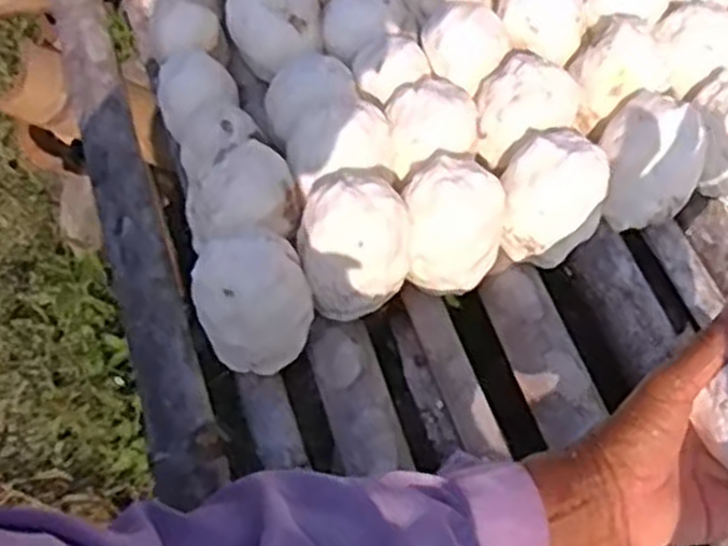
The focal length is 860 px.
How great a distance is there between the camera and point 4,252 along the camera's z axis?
1473mm

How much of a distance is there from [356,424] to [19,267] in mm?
1005

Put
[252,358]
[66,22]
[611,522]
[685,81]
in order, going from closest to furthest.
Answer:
[611,522] < [252,358] < [685,81] < [66,22]

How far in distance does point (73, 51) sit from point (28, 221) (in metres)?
0.765

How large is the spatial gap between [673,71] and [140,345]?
47.6 cm

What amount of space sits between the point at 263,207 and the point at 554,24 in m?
0.303

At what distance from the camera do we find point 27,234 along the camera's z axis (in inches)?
58.52

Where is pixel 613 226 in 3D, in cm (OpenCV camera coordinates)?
(20.0, -3.8, 67.8)

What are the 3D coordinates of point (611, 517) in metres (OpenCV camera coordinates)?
(0.122, 0.121, 0.417)

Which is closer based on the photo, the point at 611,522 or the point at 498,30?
the point at 611,522

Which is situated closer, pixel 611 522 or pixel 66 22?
pixel 611 522

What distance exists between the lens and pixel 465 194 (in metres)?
0.618

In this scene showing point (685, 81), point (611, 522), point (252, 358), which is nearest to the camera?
point (611, 522)

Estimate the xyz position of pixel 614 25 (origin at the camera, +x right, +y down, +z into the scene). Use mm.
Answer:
(205, -203, 689)

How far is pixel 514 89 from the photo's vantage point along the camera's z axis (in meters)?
0.669

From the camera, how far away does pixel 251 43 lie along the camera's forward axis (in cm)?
74.5

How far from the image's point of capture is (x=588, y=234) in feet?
2.130

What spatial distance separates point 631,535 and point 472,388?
8.96 inches

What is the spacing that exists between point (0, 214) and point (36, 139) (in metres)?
0.593

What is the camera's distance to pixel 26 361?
4.462 ft

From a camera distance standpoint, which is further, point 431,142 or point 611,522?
point 431,142

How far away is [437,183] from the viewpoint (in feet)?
2.019

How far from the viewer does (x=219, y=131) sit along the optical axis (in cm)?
66.3
